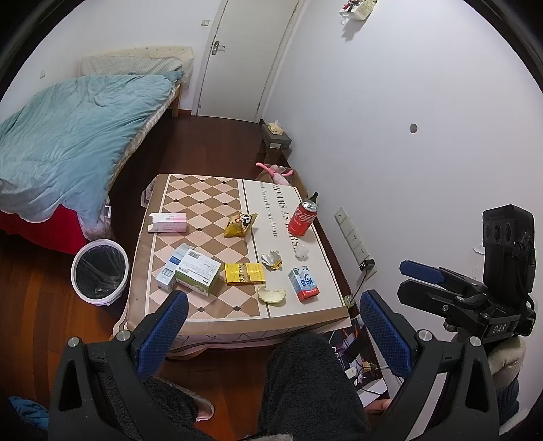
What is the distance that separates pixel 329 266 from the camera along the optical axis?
646 millimetres

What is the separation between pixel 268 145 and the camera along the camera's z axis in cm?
169.0

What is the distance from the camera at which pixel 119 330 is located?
1.092 ft

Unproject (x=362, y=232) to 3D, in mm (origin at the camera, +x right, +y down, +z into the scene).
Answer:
(462, 12, 1012)

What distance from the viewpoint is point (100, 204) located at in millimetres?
529

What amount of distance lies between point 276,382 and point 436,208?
0.802 m

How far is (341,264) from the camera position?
3.768 ft

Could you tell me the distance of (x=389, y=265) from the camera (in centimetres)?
83.9

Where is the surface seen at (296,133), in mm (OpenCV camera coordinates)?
(201, -854, 1700)

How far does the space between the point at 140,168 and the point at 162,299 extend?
4.421ft

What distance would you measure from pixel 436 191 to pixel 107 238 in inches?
53.02

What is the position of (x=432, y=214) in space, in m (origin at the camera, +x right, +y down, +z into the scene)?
(0.627, -0.062, 0.645)

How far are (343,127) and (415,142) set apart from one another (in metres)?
0.531

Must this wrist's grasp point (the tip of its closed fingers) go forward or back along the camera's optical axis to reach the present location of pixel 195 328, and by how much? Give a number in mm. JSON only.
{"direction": "forward", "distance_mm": 265}

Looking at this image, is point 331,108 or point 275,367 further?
point 331,108

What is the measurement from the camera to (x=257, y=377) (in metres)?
0.702

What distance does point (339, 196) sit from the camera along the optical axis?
1190 mm

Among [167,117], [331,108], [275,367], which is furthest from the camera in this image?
[167,117]

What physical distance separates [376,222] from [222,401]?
41.39 inches

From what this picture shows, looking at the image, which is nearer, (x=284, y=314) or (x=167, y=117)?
(x=284, y=314)

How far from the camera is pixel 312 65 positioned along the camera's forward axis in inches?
55.09

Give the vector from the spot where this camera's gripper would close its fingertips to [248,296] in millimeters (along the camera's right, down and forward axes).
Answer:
(-61, 130, 362)

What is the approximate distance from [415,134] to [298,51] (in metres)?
1.805

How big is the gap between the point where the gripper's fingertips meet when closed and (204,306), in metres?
0.375

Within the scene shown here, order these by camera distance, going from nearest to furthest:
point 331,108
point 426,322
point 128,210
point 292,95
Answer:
1. point 426,322
2. point 128,210
3. point 331,108
4. point 292,95

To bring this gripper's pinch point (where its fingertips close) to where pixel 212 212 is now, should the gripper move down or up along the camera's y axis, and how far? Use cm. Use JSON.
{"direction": "up", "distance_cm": 9.0}
